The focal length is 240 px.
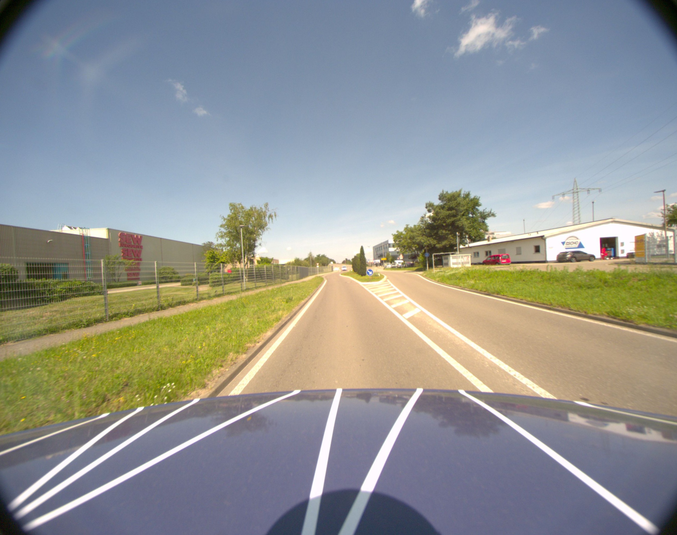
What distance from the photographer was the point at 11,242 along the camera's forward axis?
33.3 m

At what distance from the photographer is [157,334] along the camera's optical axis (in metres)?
6.10

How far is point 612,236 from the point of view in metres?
36.1

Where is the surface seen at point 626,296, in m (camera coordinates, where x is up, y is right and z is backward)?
(-0.71, 7.68, -6.38)

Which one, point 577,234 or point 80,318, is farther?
point 577,234

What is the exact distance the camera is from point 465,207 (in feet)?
103

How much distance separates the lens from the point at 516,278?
1013cm

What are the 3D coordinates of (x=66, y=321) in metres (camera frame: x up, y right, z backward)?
(-1.62, -8.63, -7.50)

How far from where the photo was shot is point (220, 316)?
8.39m

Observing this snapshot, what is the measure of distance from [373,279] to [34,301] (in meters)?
22.2

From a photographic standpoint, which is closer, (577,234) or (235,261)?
(235,261)

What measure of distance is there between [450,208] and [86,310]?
36139 millimetres

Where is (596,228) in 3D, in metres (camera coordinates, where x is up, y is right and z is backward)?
(6.25, 38.30, -35.46)

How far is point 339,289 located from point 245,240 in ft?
36.3

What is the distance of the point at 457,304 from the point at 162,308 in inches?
482

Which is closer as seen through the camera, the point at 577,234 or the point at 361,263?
the point at 361,263

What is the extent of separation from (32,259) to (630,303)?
61.0 meters

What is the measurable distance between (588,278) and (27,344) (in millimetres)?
17212

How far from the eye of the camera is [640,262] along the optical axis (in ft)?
54.7

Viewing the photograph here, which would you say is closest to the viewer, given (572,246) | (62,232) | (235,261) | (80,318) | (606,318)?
(606,318)

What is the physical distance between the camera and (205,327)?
21.9 feet

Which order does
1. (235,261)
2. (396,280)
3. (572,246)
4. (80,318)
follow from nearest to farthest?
(80,318) < (396,280) < (235,261) < (572,246)

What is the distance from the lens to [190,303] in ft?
39.0
